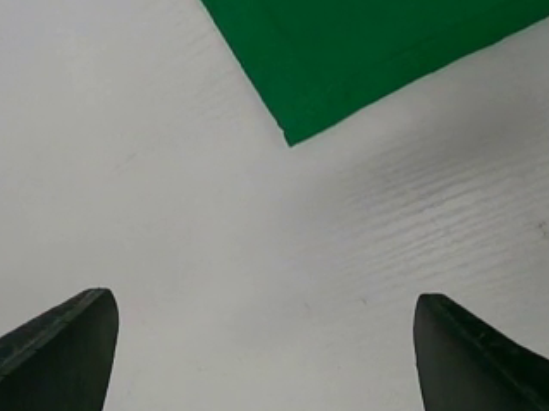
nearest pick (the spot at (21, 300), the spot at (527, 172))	spot at (527, 172)
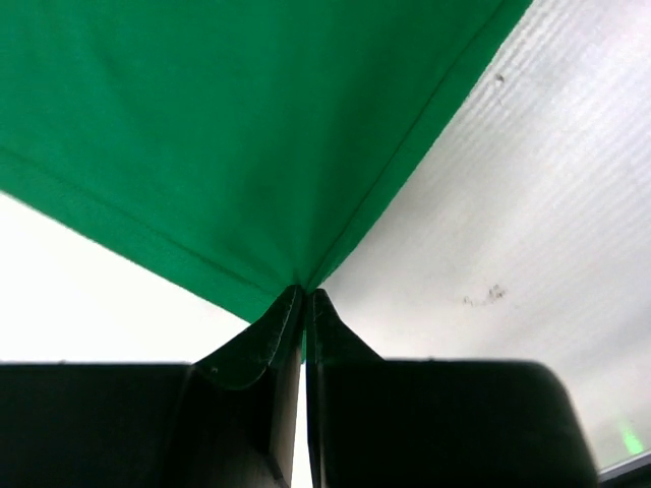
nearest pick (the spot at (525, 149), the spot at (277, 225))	spot at (525, 149)
